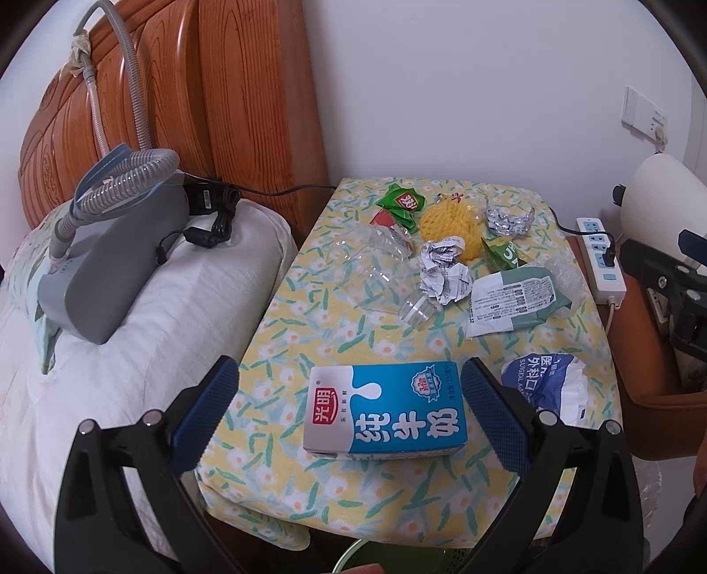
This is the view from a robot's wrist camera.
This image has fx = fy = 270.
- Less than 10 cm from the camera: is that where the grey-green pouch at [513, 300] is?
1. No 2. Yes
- 1.
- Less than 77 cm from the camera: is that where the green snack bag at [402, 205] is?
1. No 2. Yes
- 2.
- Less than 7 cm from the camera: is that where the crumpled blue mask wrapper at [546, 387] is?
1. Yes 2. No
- 2.
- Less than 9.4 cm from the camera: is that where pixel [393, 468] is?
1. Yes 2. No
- 2.
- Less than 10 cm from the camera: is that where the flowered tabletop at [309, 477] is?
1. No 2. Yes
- 1.
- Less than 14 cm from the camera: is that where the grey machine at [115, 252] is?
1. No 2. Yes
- 1.
